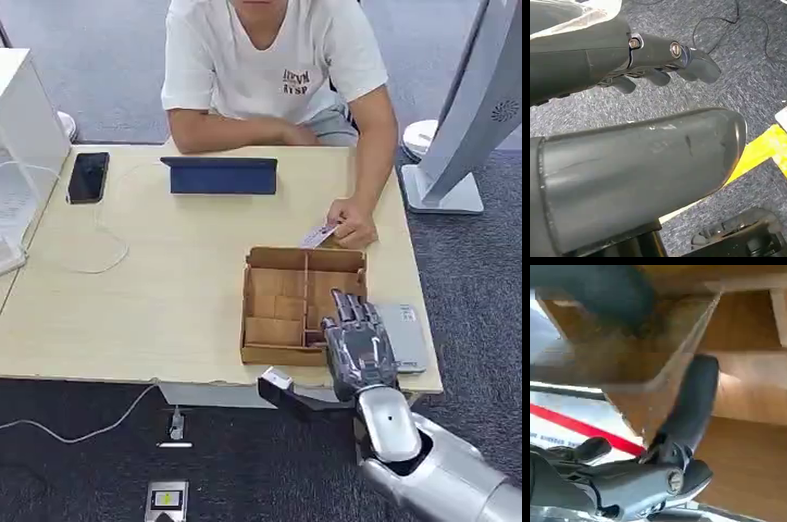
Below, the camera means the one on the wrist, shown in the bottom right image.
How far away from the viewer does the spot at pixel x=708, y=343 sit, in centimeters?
13.8 centimeters
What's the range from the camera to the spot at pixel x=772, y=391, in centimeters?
21.0 centimeters
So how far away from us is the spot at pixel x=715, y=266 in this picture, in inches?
4.3 inches
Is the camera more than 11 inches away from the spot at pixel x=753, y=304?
No
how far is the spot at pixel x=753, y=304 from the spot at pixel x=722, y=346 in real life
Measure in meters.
0.021 meters
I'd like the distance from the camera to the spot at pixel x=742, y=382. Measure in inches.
8.4 inches
